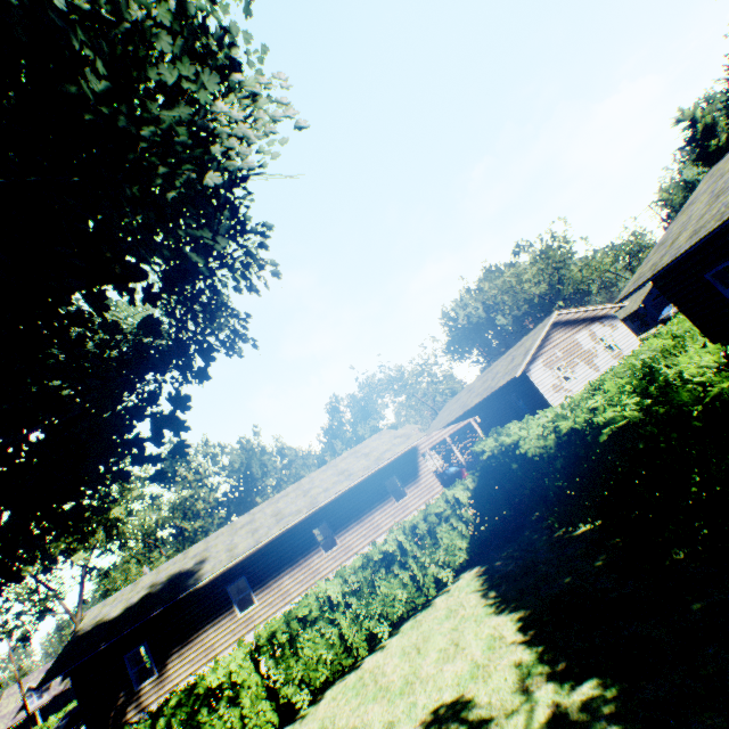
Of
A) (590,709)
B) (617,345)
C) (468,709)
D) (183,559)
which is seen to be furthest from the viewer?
(617,345)

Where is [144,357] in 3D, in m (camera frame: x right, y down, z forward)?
(-6.80, -0.23, 11.24)

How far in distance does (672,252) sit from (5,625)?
4423 cm

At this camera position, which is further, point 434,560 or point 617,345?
point 617,345

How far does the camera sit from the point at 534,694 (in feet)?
18.3

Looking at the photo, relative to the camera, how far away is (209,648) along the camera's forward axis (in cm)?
1778

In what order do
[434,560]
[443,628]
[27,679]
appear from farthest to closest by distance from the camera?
[27,679]
[434,560]
[443,628]

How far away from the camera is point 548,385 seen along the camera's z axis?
24359 mm

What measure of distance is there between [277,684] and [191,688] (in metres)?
2.16

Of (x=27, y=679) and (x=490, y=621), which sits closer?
(x=490, y=621)

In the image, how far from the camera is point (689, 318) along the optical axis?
44.3 feet

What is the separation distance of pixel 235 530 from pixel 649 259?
25.4 meters

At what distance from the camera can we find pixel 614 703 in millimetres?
4684

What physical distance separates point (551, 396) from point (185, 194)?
78.6 feet

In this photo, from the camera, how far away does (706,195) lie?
1245 centimetres

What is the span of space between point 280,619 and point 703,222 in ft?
56.4

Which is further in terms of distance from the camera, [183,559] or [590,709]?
[183,559]

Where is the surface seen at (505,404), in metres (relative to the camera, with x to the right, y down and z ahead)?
(10.70, 3.08, 27.73)

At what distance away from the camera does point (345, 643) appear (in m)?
10.5

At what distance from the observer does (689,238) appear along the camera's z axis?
10.7 metres

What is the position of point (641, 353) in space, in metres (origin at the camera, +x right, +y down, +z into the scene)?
(13.08, -0.51, 17.19)

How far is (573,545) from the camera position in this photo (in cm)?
907

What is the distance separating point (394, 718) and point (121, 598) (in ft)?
68.4
